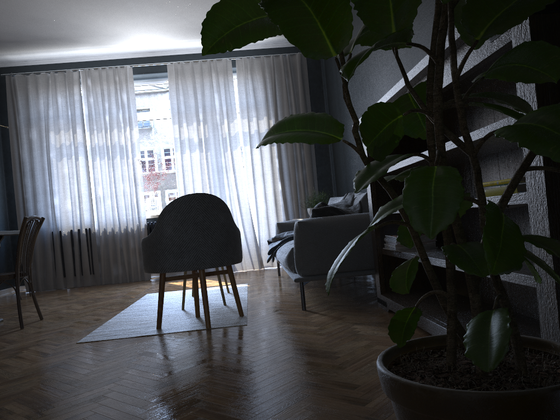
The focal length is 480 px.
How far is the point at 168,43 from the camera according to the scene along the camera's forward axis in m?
6.20

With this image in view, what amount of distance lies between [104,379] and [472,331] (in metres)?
1.71

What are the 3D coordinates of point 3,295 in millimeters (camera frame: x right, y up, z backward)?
(-3391, -953, -5936)

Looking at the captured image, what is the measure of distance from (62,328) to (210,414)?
2.23 meters

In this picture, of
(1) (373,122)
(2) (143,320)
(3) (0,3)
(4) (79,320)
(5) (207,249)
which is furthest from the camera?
(3) (0,3)

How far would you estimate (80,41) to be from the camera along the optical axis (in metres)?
5.88

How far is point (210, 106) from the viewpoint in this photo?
6331mm

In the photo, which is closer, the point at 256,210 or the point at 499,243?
the point at 499,243

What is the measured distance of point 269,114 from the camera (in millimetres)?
6337

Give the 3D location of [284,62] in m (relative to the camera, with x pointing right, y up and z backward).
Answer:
(0.06, 2.05, -6.40)

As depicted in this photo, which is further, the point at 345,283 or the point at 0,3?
the point at 0,3

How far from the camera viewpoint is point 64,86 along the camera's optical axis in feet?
20.4

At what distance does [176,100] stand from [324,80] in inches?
78.1

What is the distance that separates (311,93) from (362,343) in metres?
4.91

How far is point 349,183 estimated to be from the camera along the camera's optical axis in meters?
5.58

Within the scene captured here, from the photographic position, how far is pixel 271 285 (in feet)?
15.0

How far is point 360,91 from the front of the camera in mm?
4700

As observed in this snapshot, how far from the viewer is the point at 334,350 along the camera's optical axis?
216cm

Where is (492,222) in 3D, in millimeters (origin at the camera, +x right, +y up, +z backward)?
(332, -7, -758)

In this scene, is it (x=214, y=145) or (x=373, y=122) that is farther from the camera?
(x=214, y=145)

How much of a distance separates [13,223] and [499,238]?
22.1 feet

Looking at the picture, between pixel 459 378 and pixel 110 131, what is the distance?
6.05 metres

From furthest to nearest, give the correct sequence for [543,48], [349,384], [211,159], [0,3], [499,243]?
[211,159] → [0,3] → [349,384] → [543,48] → [499,243]
